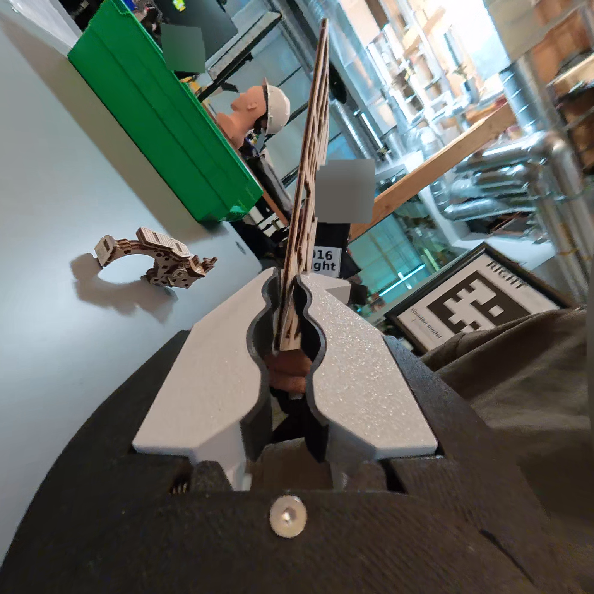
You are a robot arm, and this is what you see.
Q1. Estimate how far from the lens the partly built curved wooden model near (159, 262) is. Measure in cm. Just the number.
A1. 23.2

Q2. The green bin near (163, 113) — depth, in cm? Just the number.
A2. 42.9

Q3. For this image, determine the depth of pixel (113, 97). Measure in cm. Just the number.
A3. 42.7

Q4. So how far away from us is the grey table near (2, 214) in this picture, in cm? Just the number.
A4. 16.1

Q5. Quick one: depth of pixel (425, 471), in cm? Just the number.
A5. 6.0

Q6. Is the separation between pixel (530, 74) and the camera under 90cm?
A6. Nope.

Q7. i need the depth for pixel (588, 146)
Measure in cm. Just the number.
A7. 272.7

